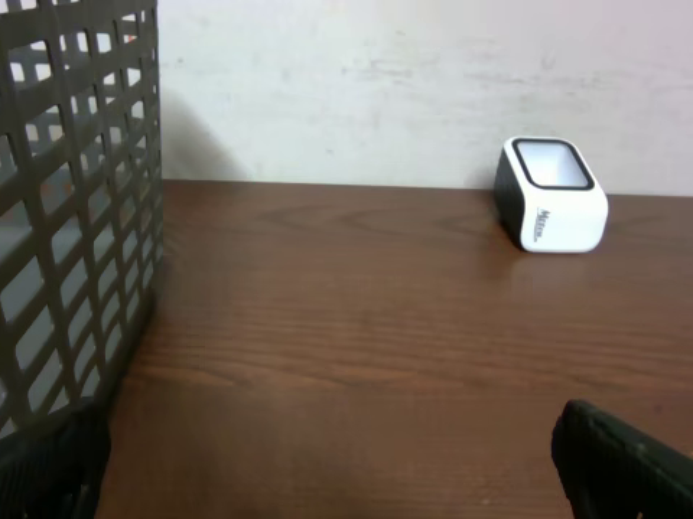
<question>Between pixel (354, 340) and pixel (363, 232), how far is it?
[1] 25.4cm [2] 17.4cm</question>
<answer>2</answer>
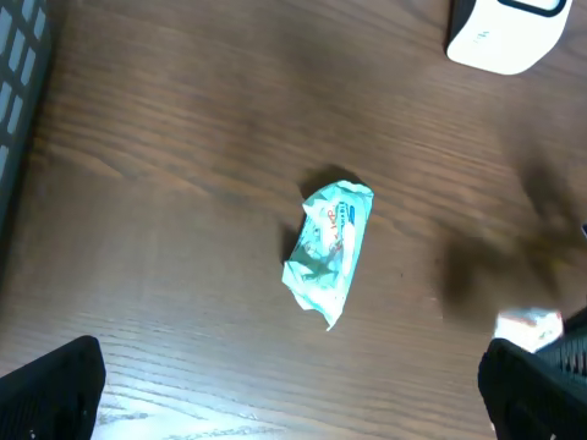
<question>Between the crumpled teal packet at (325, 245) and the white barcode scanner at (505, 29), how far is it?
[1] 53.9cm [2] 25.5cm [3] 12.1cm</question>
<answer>2</answer>
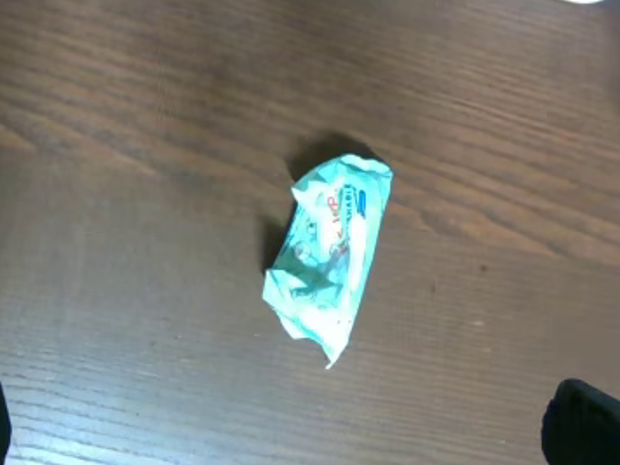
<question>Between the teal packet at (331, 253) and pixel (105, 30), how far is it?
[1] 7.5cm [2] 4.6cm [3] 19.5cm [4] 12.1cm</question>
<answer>3</answer>
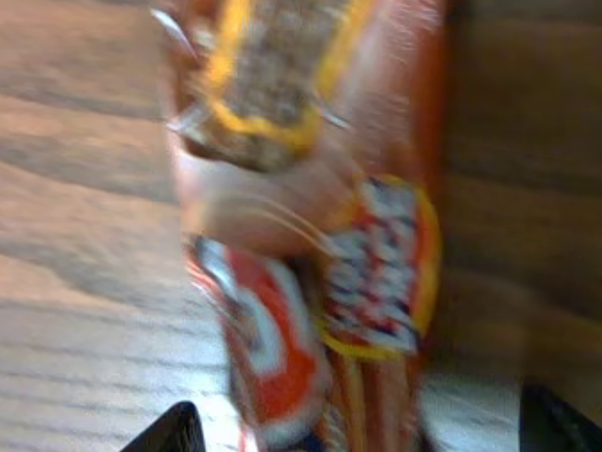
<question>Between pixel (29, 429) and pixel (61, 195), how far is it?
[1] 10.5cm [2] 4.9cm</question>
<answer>2</answer>
